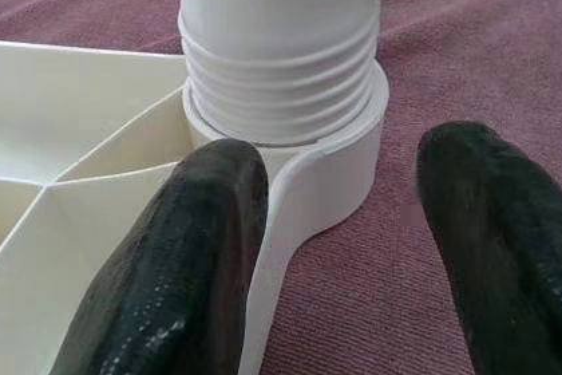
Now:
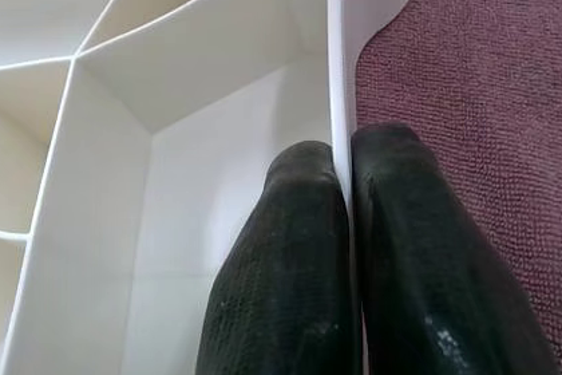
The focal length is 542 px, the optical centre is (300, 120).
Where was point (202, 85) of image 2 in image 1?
hidden
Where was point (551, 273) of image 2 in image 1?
out of view
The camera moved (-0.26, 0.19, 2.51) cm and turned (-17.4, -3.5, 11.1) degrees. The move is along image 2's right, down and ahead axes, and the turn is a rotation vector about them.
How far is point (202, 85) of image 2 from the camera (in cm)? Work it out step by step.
In image 1: hidden, so can't triangulate
Estimated depth ≈ 15.9 cm
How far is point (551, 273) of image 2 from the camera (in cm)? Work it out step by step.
In image 1: out of view, so can't triangulate
Estimated depth ≈ 12.0 cm
